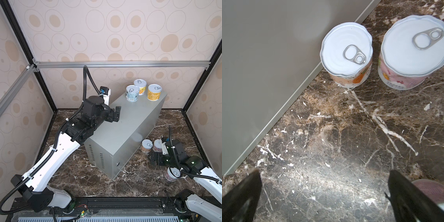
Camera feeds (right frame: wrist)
Prompt: Quick check: fingertips to the pink-label can at [416, 47], along the approach axis, how far? (in cm) Format: JSON
Response: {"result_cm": 10.8}

Prompt: Along the tool's up/down axis, how far is the maroon can at [438, 198] from the gripper's pointing line? (in cm) Format: JSON Count up as positive.
Response: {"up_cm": -6.5}

Prompt: What about the orange-label can at [347, 53], within 6.9 centimetres of the jaw tips? Format: JSON
Response: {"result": false}

Prompt: If I'm looking through this camera, how far away is the maroon can at [438, 198]? (in cm) Format: JSON
Response: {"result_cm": 14.4}

Prompt: Shift the hand to face the pink-label can at [416, 47]: how much over and up or down? (in cm) Format: JSON Positive means right and up.
Response: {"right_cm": 11.3, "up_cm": 7.2}

Prompt: does the gripper need to shift right to line up with the maroon can at [438, 198]
Format: JSON
Response: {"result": true}

